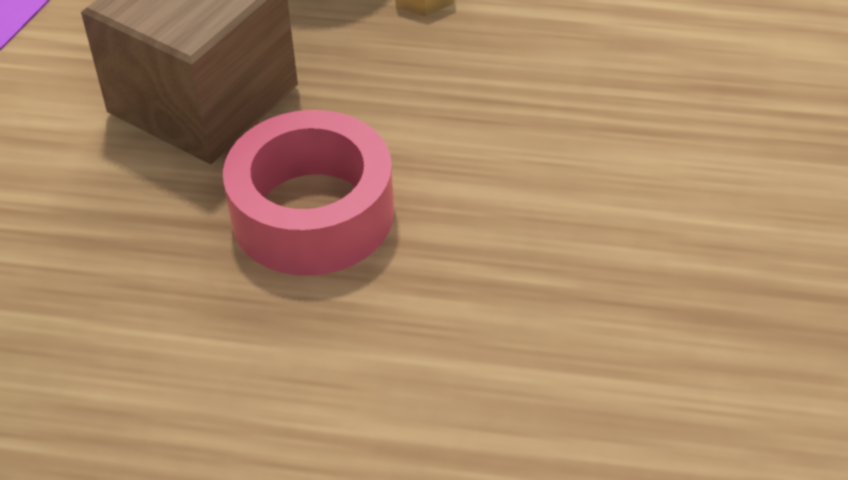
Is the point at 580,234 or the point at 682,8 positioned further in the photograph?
the point at 682,8

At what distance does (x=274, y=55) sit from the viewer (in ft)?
1.418

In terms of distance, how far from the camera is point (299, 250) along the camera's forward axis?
1.286 feet

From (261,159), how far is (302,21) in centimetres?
8.1

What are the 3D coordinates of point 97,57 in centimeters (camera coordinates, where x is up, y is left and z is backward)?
(5.4, 9.7, -42.6)

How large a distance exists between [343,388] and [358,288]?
3.4cm

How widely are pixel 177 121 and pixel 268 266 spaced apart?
0.056 m

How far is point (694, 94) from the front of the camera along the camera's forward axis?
1.460 feet

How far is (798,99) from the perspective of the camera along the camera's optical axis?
44.2cm

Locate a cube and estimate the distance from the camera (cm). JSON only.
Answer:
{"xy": [192, 66], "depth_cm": 39.9}

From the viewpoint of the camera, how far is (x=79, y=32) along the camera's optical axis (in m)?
0.473

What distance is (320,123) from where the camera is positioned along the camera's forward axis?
41.3cm

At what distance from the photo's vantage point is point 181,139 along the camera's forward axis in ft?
1.406

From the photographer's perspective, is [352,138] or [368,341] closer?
[368,341]

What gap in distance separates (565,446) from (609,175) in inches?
3.81

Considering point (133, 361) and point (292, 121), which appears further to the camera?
point (292, 121)

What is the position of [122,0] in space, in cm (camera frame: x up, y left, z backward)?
(7.0, 8.8, -41.6)

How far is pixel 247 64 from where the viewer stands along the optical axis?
42.2 cm
